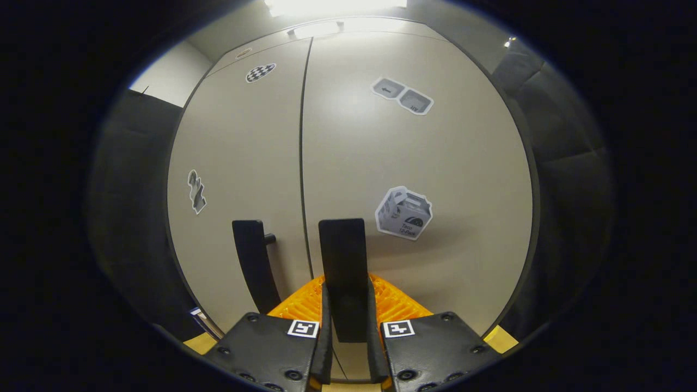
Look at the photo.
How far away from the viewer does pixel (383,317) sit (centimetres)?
7.0 centimetres
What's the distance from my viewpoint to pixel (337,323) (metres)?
0.097 metres
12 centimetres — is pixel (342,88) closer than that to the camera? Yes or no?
No
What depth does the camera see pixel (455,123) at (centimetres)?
13.5 centimetres
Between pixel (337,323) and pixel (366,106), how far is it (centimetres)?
20.7 centimetres
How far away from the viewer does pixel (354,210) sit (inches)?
5.6 inches
